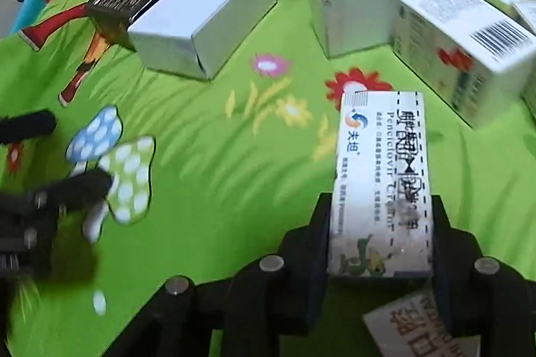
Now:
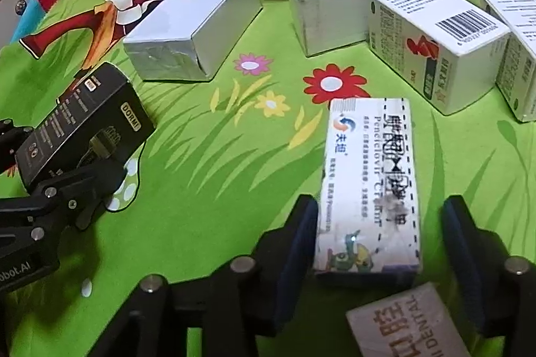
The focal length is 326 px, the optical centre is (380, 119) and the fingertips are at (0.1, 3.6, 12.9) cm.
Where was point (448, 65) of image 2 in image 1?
[482, 80]
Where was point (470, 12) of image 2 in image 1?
[503, 24]
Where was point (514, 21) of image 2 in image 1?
out of view
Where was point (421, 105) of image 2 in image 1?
[448, 115]
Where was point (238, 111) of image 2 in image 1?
[256, 117]
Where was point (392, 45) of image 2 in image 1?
[421, 52]
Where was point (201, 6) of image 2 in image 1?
out of view
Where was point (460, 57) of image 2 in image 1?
[495, 73]
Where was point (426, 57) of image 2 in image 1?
[458, 69]
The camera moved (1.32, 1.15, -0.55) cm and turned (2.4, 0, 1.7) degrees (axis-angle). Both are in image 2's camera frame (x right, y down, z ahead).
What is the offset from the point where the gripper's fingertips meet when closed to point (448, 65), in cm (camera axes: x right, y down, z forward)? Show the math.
Match in image 1: (482, 80)
Lens distortion: small
With the camera's turn undone = (482, 80) rotated by (-2.4, 0, -1.7) degrees = (481, 91)
Disparity in x = 481 - 448 = 33 px
Pixels from centre = 481 - 380 = 101 px
Depth = (focal length * move right - pixels from centre * move ahead) / disparity = (326 * 1.32 - 101 * (-0.55)) / 33 = (430.32 - (-55.55)) / 33 = 485.87 / 33 = 14.7 cm
Right of the camera = (x - centre x) * depth / focal length = (448 - 380) * 14.7 / 326 = 3.1 cm
Down from the camera = (y - centre y) * depth / focal length = (65 - 119) * 14.7 / 326 = -2.4 cm
From the fingertips = (right, down, depth) - fingertips = (3.1, -2.4, 14.7) - (0.1, 3.6, 12.9) = (3.0, -6.0, 1.8) cm
If I closed now, would that point be between the fingertips? no
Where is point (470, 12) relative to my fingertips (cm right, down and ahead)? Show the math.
Match in image 1: (503, 24)
Lens distortion: too large to triangulate
Depth ~ 15.2 cm
Right of the camera ~ 4.5 cm
Down from the camera ~ -5.3 cm
From the fingertips = (right, down, depth) - fingertips = (4.5, -5.3, 15.2) - (0.1, 3.6, 12.9) = (4.4, -8.9, 2.3) cm
If I closed now, would that point be between the fingertips? no
